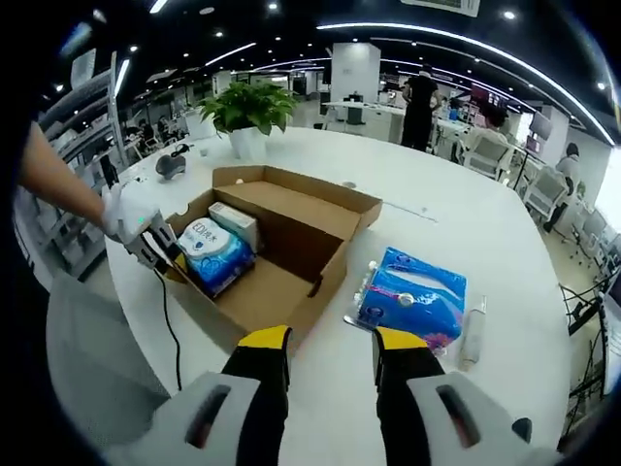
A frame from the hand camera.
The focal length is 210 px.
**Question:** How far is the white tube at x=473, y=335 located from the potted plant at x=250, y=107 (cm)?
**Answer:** ~83.4 cm

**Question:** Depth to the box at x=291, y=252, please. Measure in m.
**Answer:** ~0.310 m

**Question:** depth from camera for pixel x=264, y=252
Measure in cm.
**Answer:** ~34.0 cm

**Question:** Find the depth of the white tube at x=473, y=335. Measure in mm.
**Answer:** ~201 mm

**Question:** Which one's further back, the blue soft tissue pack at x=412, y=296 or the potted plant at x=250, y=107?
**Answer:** the potted plant

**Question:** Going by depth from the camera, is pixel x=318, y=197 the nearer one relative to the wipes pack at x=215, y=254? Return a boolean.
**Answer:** false

